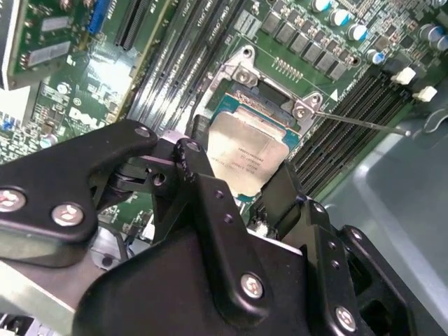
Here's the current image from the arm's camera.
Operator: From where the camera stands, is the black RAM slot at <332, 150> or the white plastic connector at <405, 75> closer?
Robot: the white plastic connector
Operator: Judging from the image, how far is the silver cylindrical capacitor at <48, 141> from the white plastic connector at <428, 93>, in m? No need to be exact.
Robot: approximately 0.26 metres
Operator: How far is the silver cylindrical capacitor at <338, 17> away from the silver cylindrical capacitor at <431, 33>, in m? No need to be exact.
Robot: approximately 0.06 metres
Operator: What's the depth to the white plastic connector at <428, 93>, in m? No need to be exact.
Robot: approximately 0.17 metres
